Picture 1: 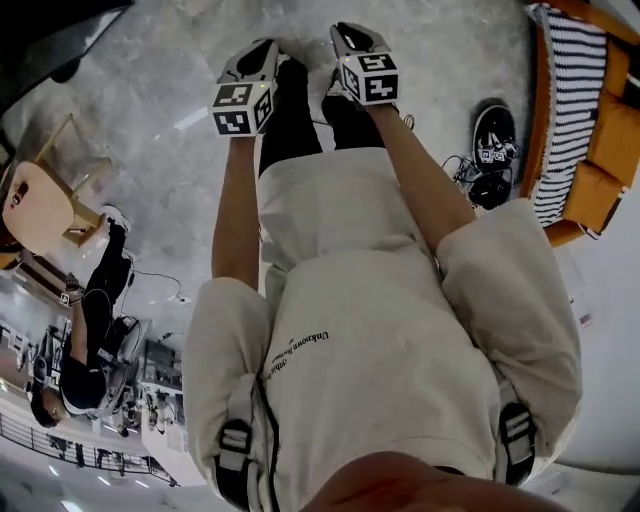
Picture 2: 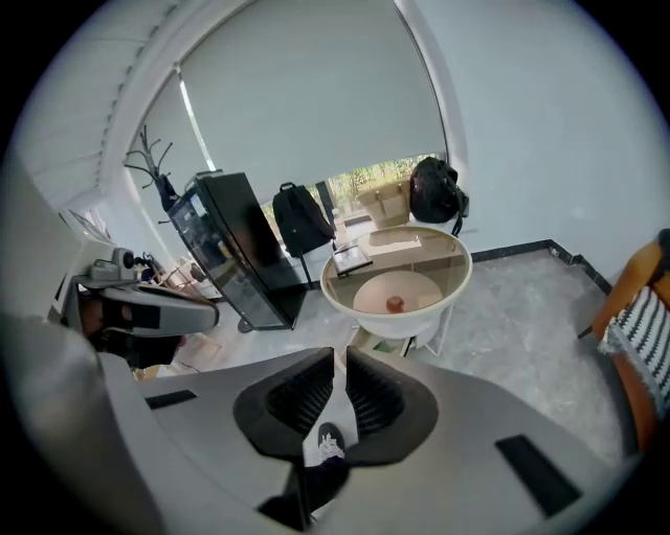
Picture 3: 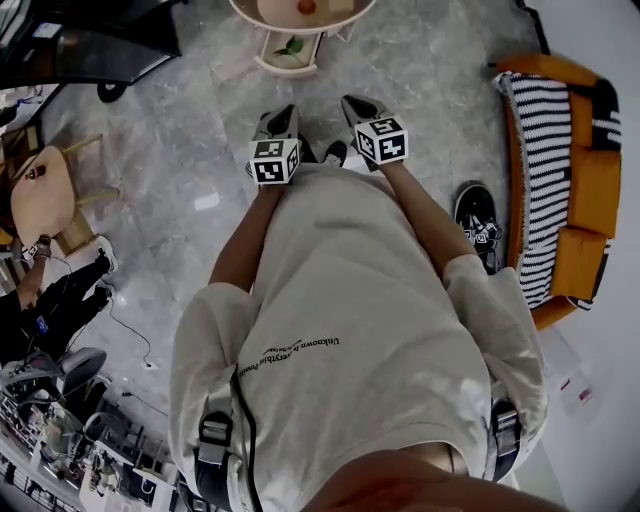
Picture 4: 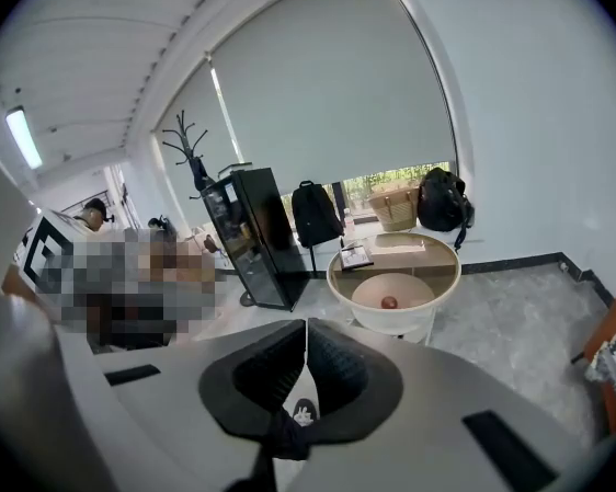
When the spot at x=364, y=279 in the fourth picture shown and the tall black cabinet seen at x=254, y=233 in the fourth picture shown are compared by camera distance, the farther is the tall black cabinet seen at x=254, y=233 in the fourth picture shown.
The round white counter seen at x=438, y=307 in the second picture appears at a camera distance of 412 mm.
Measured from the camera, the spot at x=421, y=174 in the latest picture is 1169 mm away.
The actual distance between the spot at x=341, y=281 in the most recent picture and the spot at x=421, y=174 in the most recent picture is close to 1161 mm.
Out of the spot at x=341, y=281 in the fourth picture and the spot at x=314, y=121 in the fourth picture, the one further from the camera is the spot at x=314, y=121 in the fourth picture.
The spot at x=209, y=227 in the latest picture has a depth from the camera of 2189 mm.
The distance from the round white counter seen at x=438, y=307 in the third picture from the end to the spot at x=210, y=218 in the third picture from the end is 1091 mm.
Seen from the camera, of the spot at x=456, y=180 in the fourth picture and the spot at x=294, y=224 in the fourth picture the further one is the spot at x=294, y=224 in the fourth picture.
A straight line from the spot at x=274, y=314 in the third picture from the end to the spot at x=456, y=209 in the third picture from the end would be 1391 mm long.
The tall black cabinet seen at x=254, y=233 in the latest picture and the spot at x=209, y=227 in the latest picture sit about 1549 mm from each other.
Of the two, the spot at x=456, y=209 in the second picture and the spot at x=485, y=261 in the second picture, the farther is the spot at x=485, y=261 in the second picture.
